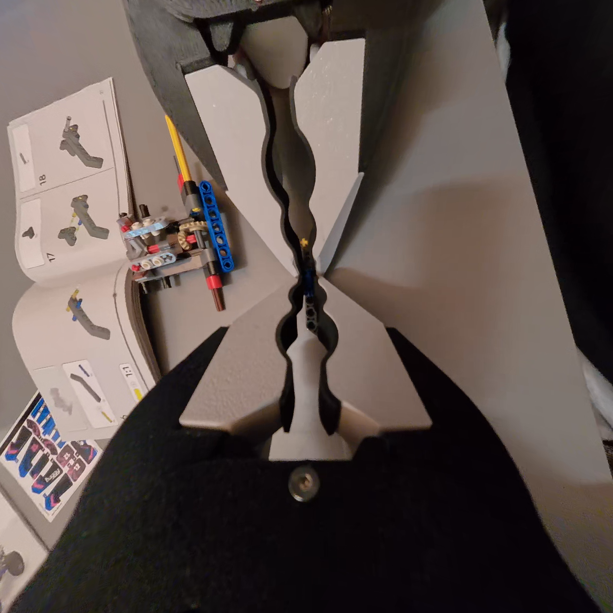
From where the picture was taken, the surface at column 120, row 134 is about 19 centimetres away.
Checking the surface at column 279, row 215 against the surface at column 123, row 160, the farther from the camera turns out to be the surface at column 123, row 160.
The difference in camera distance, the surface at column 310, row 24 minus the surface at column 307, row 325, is -8 centimetres.
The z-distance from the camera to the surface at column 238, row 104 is 10 centimetres.
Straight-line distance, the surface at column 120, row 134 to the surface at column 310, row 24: 18 centimetres.
